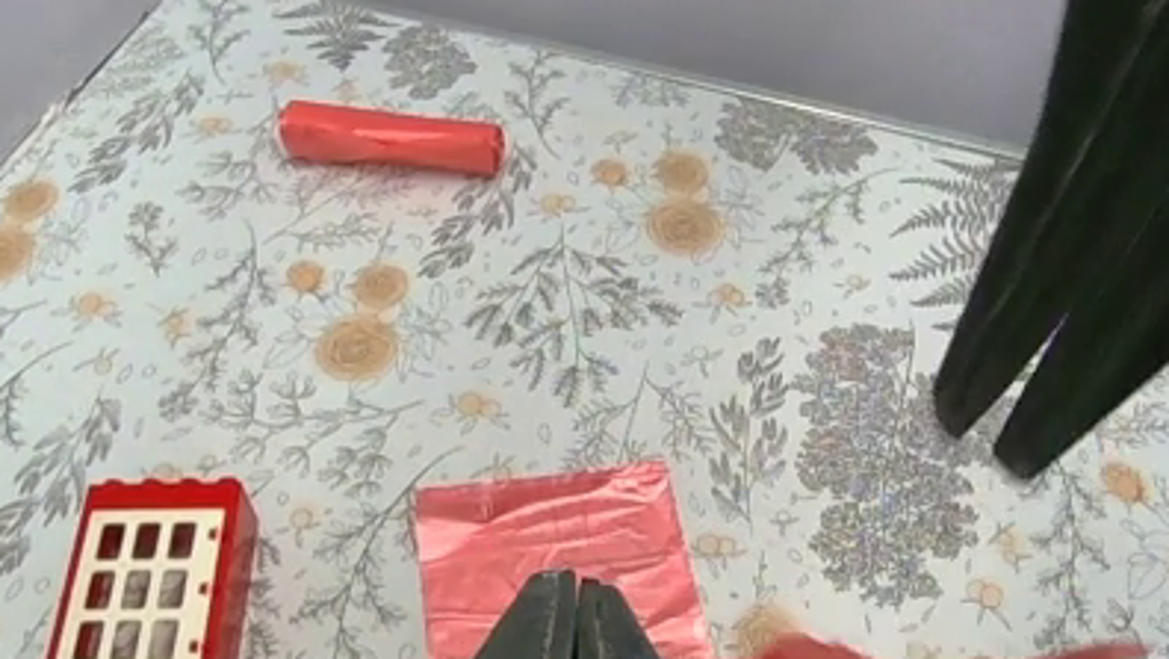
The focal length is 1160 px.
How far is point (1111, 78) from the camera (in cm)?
13.3
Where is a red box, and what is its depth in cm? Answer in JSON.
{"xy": [149, 625], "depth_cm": 44.1}
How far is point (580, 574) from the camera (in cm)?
49.4
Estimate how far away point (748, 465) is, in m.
0.527
